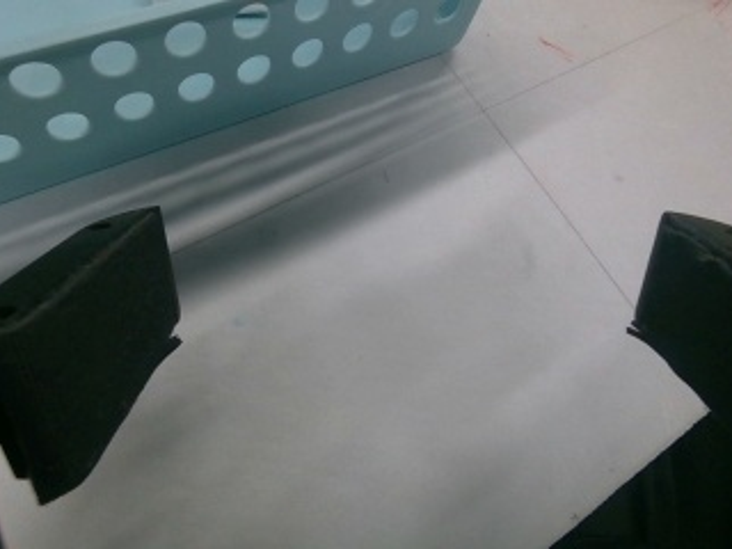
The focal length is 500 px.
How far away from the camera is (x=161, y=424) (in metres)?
0.11

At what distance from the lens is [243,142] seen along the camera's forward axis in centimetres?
13.7

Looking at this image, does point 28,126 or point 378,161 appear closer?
point 28,126

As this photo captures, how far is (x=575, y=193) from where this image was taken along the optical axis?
0.484ft

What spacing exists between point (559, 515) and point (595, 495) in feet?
0.04

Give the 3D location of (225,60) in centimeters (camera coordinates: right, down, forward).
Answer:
(-3.3, -5.0, 11.5)

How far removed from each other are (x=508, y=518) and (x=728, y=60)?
18.1 centimetres

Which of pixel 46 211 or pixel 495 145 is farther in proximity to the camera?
pixel 495 145

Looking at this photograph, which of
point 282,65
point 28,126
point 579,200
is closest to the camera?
point 28,126

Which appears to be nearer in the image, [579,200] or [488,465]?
[488,465]

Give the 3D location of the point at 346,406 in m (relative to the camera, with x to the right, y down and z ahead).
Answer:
(-0.004, 0.031, 0.116)

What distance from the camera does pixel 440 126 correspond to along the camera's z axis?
0.486 feet

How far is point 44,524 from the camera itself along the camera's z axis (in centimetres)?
10.0

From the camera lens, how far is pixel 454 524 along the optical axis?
0.364 ft

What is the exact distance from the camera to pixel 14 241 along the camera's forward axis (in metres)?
0.12

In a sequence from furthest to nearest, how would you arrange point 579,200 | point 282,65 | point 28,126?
point 579,200 → point 282,65 → point 28,126

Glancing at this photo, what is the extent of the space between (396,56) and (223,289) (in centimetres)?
8.7

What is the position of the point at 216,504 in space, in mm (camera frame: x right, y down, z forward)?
(-32, 49, 106)

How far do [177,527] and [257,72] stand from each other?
0.349 feet

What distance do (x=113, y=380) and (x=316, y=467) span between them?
5.5 cm

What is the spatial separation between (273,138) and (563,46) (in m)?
0.11

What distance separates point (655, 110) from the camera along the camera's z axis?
165 mm

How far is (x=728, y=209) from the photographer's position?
0.15 meters
